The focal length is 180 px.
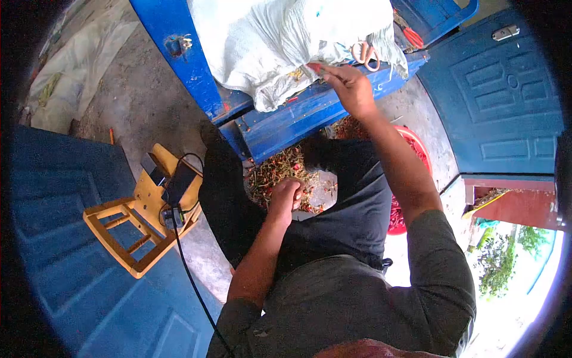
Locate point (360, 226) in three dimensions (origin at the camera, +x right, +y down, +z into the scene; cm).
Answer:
(19.1, 13.4, 46.5)

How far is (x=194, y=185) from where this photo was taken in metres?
0.590

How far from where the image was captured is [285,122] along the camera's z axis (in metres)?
0.452

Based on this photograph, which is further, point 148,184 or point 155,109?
point 155,109

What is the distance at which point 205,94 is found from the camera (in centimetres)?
23.2

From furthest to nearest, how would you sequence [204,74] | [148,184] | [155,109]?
[155,109]
[148,184]
[204,74]

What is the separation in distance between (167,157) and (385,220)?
0.776 m

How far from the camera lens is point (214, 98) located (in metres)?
0.260

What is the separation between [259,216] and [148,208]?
454 millimetres

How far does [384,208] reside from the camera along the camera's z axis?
482 mm

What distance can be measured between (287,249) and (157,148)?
584 millimetres

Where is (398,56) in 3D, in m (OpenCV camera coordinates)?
(0.346, -0.387, 0.416)

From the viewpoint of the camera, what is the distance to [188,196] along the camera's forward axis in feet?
1.902

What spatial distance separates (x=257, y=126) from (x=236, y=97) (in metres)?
0.080

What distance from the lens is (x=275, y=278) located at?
16.06 inches

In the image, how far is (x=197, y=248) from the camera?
0.852 metres

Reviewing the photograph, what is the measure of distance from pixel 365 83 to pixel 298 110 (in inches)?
6.88

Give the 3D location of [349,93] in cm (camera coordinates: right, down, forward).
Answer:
(11.8, -16.8, 32.5)

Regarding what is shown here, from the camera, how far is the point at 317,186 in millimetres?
991

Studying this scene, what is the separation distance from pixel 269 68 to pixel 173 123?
766mm

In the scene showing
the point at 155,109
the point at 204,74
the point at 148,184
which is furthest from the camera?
the point at 155,109

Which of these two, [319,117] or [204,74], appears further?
[319,117]
